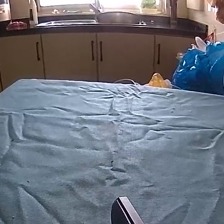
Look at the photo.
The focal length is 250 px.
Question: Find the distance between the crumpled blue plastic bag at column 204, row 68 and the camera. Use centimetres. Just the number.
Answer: 83.5

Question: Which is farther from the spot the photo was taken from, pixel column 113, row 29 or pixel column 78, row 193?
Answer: pixel column 113, row 29

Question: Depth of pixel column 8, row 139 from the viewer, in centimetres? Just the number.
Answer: 39.4

